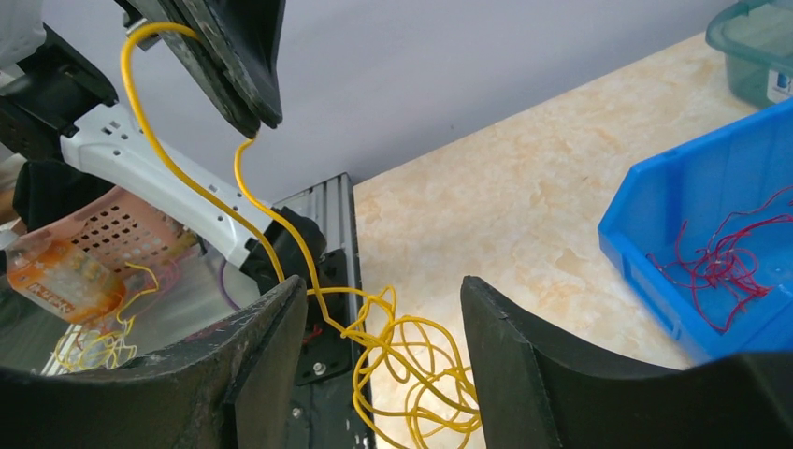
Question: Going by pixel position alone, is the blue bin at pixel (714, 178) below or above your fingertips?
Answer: above

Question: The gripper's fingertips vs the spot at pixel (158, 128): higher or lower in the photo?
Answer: lower

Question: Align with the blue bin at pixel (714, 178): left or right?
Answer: right

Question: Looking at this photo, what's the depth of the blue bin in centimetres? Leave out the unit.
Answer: 35.0

